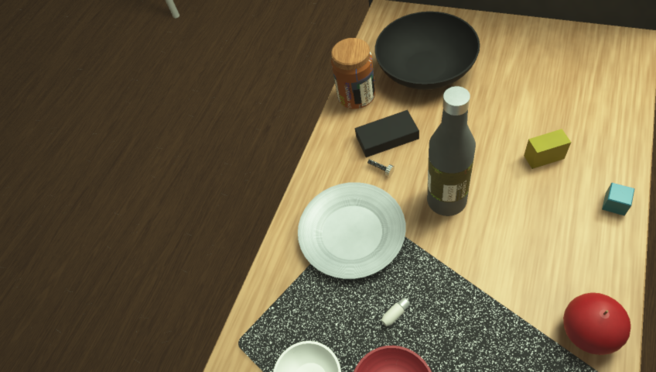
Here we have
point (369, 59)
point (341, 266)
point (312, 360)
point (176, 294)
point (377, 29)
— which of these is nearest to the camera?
point (312, 360)

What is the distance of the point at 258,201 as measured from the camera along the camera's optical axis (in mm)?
1644

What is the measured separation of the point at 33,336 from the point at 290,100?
3.583ft

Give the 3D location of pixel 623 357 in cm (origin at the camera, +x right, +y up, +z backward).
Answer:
(36.5, -21.1, -64.0)

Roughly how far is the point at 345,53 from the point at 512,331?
0.484m

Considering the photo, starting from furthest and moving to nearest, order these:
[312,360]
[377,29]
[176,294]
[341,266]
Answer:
[176,294], [377,29], [341,266], [312,360]

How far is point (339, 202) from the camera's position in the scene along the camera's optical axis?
80.7 centimetres

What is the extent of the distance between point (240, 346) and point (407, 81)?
49.3cm

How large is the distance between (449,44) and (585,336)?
0.563 meters

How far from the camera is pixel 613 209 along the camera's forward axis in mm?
738

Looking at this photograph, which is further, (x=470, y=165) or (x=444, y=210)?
(x=444, y=210)

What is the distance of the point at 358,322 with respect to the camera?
70.9 centimetres

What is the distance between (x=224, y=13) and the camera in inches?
85.88

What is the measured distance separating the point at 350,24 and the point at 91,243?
1.231m

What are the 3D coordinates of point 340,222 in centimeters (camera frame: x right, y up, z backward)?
(1.9, -5.6, -79.2)

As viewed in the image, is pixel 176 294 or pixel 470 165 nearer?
pixel 470 165

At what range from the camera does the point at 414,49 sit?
971 mm

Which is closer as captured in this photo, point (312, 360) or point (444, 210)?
point (312, 360)

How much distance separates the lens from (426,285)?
724 millimetres

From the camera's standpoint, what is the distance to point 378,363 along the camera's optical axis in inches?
26.27

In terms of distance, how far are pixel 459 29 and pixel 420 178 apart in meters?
0.311

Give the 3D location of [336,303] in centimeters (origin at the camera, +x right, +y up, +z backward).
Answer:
(1.1, -16.4, -72.8)

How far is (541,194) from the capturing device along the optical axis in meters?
0.777
